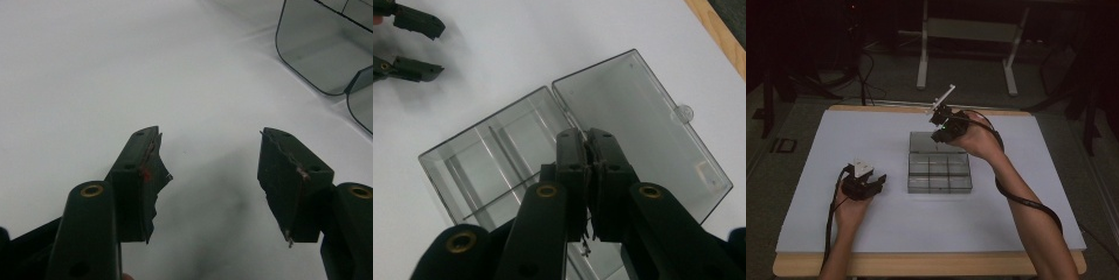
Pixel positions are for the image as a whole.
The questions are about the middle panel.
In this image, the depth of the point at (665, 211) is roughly 6.4 cm.
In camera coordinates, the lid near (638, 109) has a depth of 28.4 cm.
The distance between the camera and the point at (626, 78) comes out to 29.0 cm.
